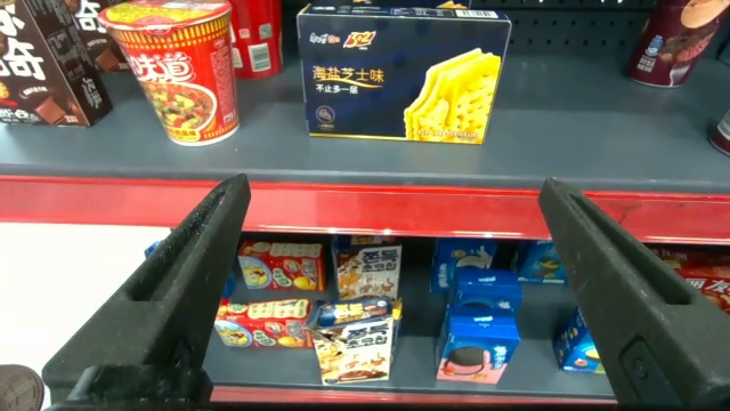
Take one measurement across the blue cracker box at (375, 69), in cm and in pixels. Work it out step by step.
Physical size ≈ 15.5 cm
Endpoints: (302, 66), (497, 75)
Size in pixels = √((497 - 302)² + (75 - 66)²) = 195 px
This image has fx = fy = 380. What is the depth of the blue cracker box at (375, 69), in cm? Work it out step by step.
Depth = focal length · physical size / size in pixels = 380 · 15.5 / 195 = 30.2 cm
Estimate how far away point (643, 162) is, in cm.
32.9
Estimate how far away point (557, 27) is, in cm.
49.4
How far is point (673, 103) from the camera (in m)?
0.417
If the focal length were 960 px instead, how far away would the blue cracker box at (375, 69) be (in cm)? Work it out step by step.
Depth = focal length · physical size / size in pixels = 960 · 15.5 / 195 = 76.3 cm
